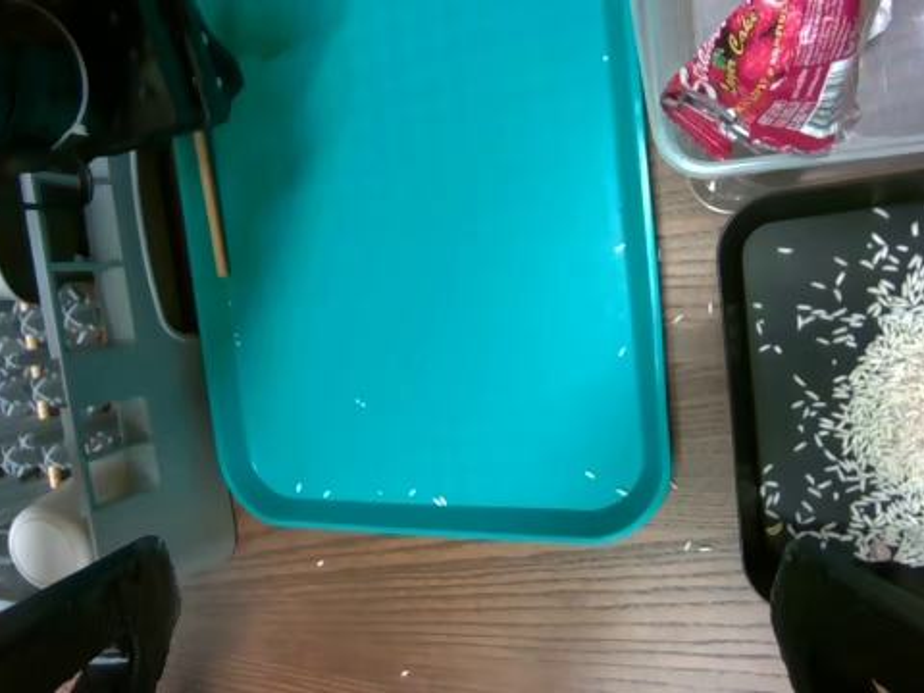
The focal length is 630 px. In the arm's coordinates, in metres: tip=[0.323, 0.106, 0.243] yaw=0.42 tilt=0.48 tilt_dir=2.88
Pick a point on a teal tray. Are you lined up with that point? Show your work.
Teal tray: at (432, 316)
Going straight down, the gripper lands at: (651, 356)
Offset right in the picture ≈ -0.128 m
Offset up in the picture ≈ 0.013 m
Picture right, in the arm's axes = (cos(yaw), sin(yaw)) = (cos(0.42), sin(0.42)) = (0.913, 0.408)
Picture up, in the arm's axes = (-sin(yaw), cos(yaw)) = (-0.408, 0.913)
Move = offset right × picture right + offset up × picture up = -0.128 × (0.913, 0.408) + 0.013 × (-0.408, 0.913) = (-0.122, -0.040) m
Target = tip + move = (0.323, 0.106) + (-0.122, -0.040) = (0.201, 0.066) m
Distance to move = √((-0.122)² + (-0.040)²) = 0.128 m
Lined up (within 0.02 m)? 0.128 ≥ 0.02, so no
